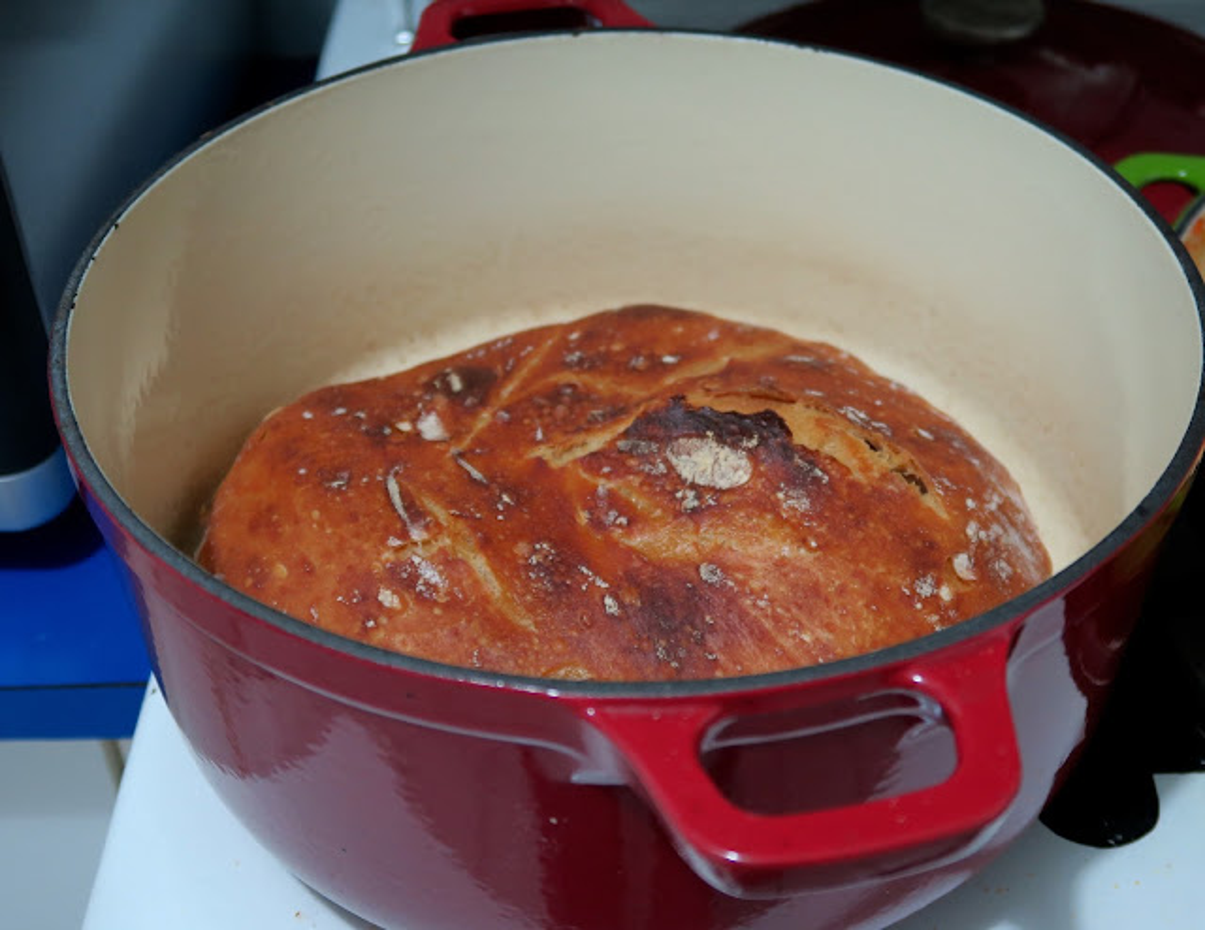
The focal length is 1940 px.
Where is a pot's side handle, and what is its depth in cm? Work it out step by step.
Location: (848, 827)
Endpoints: (659, 816), (1017, 763)
Apparent span = sqrt((1017 - 659)^2 + (816 - 763)^2) = 362 px
Real span: about 7.2 cm
Depth = focal length * real span / apparent span = 1940 * 7.2 / 362 = 38.6 cm
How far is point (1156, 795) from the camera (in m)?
0.534
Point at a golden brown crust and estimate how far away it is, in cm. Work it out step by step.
Location: (622, 503)
Endpoints: (215, 503), (1028, 518)
Apparent span = sqrt((1028 - 215)^2 + (518 - 503)^2) = 813 px
Real span: about 22.6 cm
Depth = focal length * real span / apparent span = 1940 * 22.6 / 813 = 53.9 cm
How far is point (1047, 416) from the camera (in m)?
0.626
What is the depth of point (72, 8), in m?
0.633
